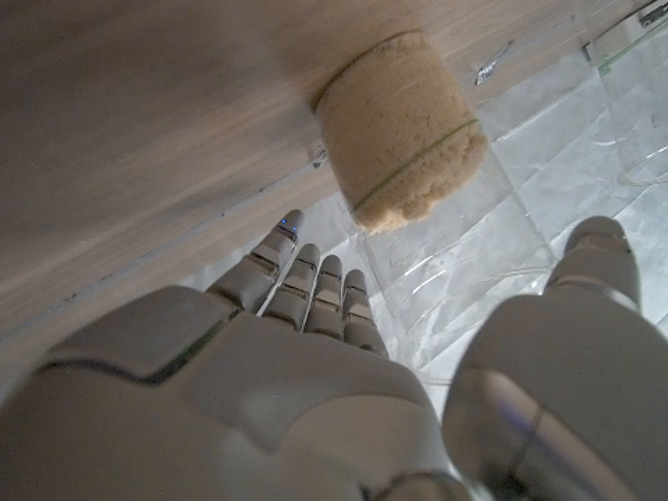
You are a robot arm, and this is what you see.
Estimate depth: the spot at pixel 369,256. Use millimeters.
It's about 522mm away.
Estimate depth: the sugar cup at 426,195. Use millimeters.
It's about 123mm away.
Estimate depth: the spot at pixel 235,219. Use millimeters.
It's about 278mm away.
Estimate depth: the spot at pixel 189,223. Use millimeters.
It's about 208mm away.
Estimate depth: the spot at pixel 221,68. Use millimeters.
It's about 84mm away.
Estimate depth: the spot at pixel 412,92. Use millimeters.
It's about 118mm away.
